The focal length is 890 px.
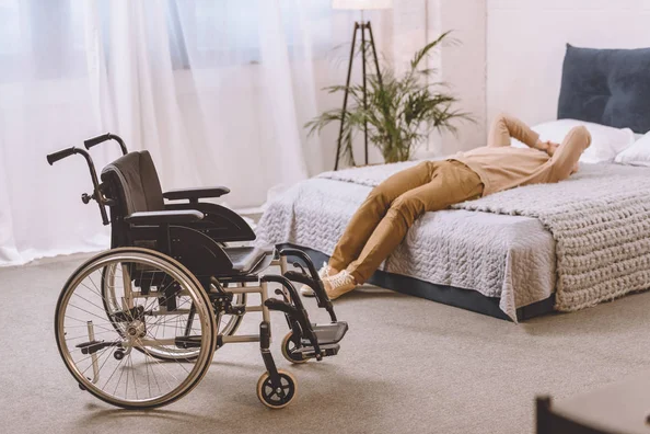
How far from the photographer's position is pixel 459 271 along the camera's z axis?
3.25m

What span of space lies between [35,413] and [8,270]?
1927 millimetres

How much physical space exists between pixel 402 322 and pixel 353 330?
0.61 ft

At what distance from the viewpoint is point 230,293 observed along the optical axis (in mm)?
2535

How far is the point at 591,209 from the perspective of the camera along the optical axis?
3.25m

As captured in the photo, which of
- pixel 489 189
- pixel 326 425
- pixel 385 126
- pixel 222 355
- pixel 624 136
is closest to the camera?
pixel 326 425

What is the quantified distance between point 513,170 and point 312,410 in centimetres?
165

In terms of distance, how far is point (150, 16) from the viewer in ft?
15.9

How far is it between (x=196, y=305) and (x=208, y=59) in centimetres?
297

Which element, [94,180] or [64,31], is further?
[64,31]

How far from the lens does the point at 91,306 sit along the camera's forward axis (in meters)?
3.65

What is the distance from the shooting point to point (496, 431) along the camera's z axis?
2.29 meters

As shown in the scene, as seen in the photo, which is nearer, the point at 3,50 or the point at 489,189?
the point at 489,189

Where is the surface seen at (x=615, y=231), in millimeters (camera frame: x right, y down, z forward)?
(1061, 54, 3253)

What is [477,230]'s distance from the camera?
10.5ft

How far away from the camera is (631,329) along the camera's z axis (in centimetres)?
299

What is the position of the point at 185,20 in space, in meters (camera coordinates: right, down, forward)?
(-0.78, -1.10, 4.99)

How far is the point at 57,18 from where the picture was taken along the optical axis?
4.55m

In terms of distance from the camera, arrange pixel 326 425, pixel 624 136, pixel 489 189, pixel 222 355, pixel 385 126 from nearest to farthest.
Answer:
pixel 326 425, pixel 222 355, pixel 489 189, pixel 624 136, pixel 385 126

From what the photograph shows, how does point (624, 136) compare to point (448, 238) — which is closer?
point (448, 238)

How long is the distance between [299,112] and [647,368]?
10.3 feet

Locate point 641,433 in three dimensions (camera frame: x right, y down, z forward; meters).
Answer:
(0.45, 0.31, 1.26)

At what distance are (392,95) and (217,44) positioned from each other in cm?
105
